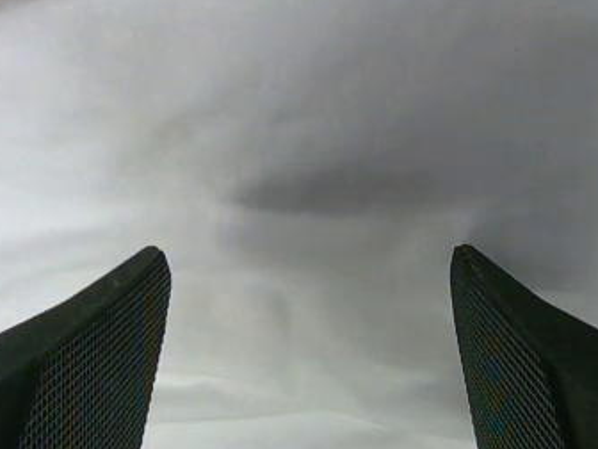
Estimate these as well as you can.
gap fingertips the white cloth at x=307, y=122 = 31 mm
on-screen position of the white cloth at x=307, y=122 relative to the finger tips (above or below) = above
